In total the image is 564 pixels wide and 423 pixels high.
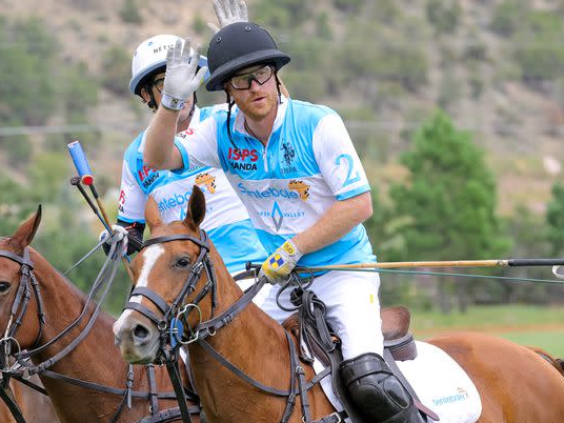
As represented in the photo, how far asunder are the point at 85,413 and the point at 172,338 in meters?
2.65

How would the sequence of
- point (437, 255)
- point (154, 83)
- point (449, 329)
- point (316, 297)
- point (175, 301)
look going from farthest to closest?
point (437, 255)
point (449, 329)
point (154, 83)
point (316, 297)
point (175, 301)

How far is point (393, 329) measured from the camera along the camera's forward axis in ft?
39.4

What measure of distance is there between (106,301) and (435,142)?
12.5 meters

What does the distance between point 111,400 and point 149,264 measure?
2632 millimetres

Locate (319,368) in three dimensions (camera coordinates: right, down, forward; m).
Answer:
(0.19, 0.78, 10.96)

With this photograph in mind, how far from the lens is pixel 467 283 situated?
212 feet

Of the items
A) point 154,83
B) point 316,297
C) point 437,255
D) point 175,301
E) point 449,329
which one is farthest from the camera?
point 437,255

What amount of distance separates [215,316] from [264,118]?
1524 millimetres

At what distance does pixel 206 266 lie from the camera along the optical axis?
9919 millimetres

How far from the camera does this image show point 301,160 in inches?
442

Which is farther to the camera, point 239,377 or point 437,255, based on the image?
point 437,255

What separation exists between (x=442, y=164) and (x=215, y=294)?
57.6 m

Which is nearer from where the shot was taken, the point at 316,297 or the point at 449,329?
the point at 316,297

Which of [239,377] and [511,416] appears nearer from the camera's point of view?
[239,377]

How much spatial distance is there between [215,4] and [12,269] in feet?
6.86

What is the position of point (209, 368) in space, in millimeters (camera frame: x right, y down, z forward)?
(-335, 732, 10270)

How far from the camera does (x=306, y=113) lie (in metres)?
11.3

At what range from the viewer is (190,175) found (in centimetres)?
1397

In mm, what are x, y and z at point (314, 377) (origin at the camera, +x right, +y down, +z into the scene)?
(158, 813, 10836)

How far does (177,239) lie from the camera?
9754 mm

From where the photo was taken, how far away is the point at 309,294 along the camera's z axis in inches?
444

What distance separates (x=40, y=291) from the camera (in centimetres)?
1198
